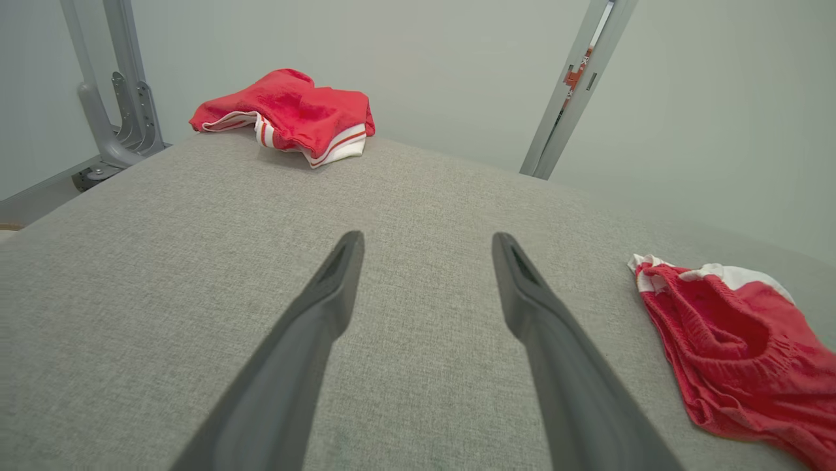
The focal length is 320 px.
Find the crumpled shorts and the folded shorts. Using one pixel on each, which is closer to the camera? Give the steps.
Crumpled shorts: at (287, 114), depth ≈ 39.3 cm
Folded shorts: at (731, 327), depth ≈ 21.1 cm
Comparison: 21.1 < 39.3
Closer to the camera: folded shorts
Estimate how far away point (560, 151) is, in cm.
73.9
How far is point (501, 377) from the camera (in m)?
0.197
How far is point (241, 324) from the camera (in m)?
0.192
